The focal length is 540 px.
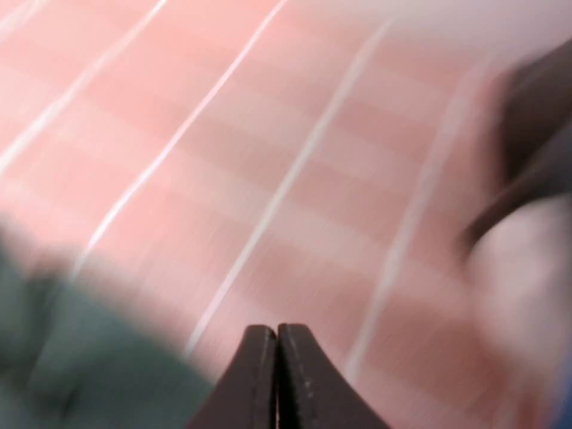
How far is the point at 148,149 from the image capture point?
0.639 ft

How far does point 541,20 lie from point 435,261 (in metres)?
0.142

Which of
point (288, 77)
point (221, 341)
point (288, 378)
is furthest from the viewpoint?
point (288, 77)

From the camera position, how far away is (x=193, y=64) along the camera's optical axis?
0.729 ft

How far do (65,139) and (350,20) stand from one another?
0.138 metres

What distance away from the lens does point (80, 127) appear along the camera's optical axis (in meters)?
0.197

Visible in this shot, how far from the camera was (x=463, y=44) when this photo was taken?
0.251 m

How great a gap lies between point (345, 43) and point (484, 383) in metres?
0.152

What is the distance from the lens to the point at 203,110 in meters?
0.209

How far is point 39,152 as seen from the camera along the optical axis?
0.188m

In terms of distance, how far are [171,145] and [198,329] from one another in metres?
0.073

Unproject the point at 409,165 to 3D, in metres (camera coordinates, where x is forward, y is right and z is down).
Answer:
(0.206, 0.046, -0.018)

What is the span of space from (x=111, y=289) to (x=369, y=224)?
3.48 inches

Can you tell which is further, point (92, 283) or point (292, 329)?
point (92, 283)

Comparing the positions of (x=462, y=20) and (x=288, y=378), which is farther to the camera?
(x=462, y=20)

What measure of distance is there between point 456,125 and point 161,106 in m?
0.117

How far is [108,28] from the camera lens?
8.96 inches

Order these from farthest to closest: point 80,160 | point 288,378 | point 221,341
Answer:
point 80,160, point 221,341, point 288,378

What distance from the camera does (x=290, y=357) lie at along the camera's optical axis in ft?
0.318

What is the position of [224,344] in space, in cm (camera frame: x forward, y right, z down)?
(15.6, -1.8, 3.8)

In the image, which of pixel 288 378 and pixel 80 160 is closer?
pixel 288 378

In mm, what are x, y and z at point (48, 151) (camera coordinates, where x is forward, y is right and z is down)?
(189, -84, -23)

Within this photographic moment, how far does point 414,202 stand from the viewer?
7.74 inches
